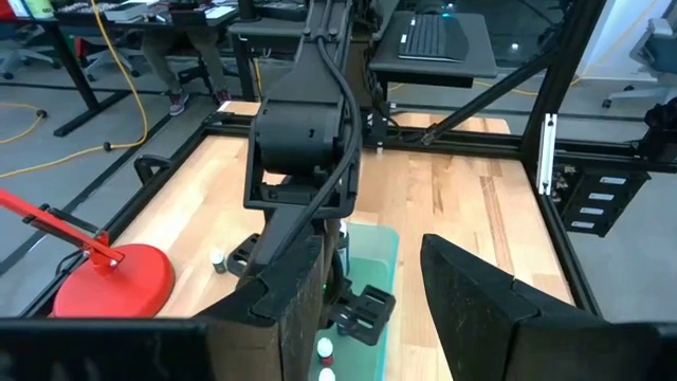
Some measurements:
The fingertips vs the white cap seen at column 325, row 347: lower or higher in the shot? higher
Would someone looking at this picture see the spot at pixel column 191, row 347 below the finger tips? yes
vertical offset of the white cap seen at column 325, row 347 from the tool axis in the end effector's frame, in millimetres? 244 mm down
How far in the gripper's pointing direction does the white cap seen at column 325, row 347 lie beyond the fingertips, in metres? about 0.212 m
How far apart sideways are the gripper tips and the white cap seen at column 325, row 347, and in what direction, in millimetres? 30 mm left
